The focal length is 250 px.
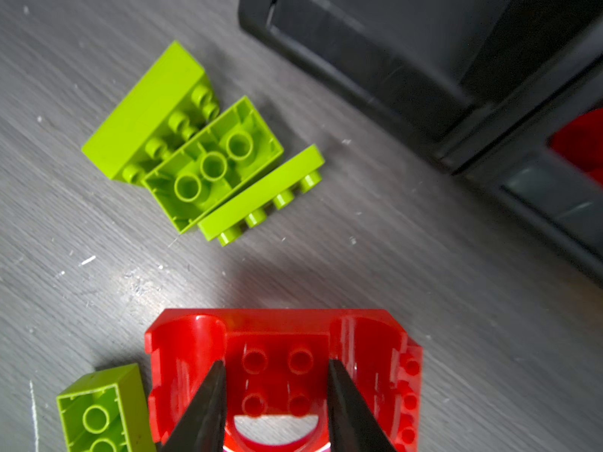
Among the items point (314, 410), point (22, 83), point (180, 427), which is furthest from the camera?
point (22, 83)

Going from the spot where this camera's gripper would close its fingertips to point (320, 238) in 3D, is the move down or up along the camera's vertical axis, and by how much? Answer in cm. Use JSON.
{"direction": "up", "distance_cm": 4.4}

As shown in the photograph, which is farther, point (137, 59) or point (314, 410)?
point (137, 59)

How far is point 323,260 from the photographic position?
14.6 cm

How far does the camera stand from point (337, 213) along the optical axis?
14.6 centimetres

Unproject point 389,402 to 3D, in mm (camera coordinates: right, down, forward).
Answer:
(35, 67, 106)

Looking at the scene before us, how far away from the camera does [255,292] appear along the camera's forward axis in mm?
144

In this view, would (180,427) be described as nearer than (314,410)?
Yes

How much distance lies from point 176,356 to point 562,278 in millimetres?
207

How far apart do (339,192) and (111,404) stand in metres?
0.16

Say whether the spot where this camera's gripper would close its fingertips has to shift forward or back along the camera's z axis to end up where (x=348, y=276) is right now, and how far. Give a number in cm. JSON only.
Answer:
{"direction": "forward", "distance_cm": 5.3}

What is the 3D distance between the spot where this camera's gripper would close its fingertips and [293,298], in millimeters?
52

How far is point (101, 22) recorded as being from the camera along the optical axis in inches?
5.42

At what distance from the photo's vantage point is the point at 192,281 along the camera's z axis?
14.2 centimetres

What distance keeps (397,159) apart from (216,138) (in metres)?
0.10

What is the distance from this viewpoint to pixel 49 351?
0.14 m

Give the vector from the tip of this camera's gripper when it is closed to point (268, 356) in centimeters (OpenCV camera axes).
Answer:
(-0.5, -1.0, -0.9)

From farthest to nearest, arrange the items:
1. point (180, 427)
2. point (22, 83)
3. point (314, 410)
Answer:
point (22, 83) > point (314, 410) > point (180, 427)

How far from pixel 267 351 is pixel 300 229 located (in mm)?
71

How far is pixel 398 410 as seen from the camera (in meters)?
0.10

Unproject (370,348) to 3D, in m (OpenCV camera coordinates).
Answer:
(0.029, 0.048, 0.110)

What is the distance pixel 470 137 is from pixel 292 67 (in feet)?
0.32

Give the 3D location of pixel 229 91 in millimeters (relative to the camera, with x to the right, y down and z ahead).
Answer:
(-42, -72, 142)

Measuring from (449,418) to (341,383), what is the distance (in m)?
0.12

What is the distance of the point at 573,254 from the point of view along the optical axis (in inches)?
4.80

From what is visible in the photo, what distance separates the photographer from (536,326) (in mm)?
155

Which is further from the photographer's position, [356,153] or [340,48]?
[356,153]
